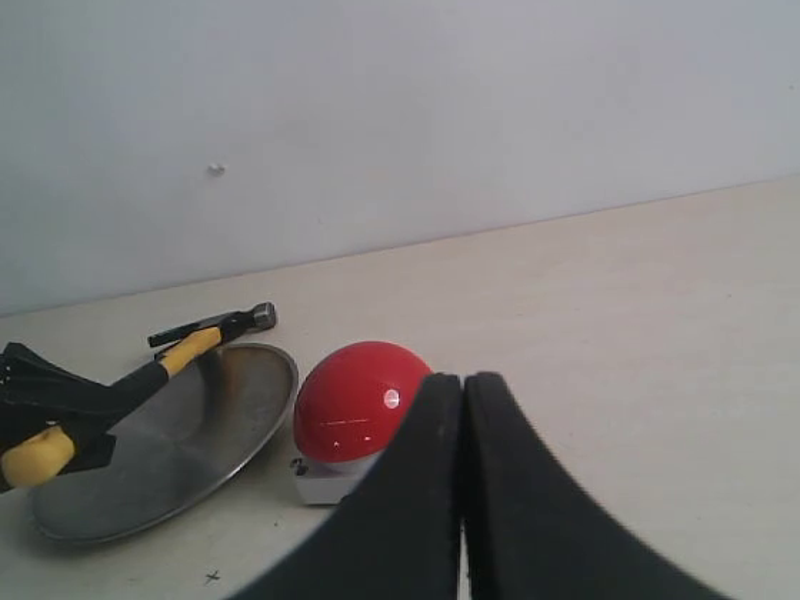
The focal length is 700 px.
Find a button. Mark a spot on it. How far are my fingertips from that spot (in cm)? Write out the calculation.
Where the fingertips would meet: pixel (464, 428), depth ≈ 12.0 cm
Button: pixel (356, 400), depth ≈ 38.3 cm
Forward = object depth − fingertip depth = 38.3 − 12.0 = 26.3 cm
Right of the fingertips ≈ -5.5 cm
Down from the fingertips ≈ 5.9 cm
Straight-line distance = √(forward² + right² + down²) = √(26.3² + (-5.5)² + 5.9²) = 27.5 cm
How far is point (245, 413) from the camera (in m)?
0.527
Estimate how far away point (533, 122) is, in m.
0.632
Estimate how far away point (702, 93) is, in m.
0.595
